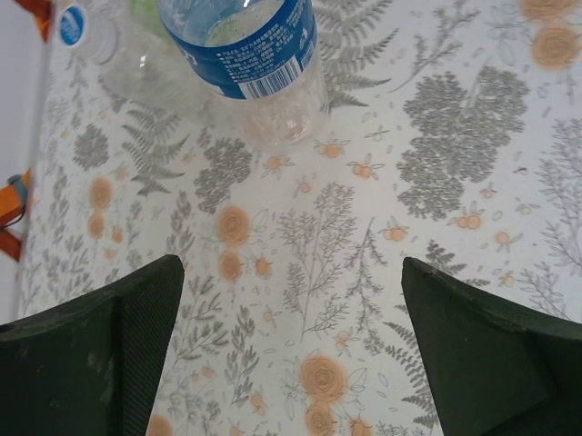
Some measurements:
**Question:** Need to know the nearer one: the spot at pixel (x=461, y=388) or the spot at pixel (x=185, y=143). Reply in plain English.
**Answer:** The nearer one is the spot at pixel (x=461, y=388).

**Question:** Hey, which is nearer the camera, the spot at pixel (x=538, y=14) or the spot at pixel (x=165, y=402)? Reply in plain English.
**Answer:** The spot at pixel (x=538, y=14).

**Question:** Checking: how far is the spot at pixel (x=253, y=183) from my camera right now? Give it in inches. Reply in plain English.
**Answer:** The depth is 14.2 inches.

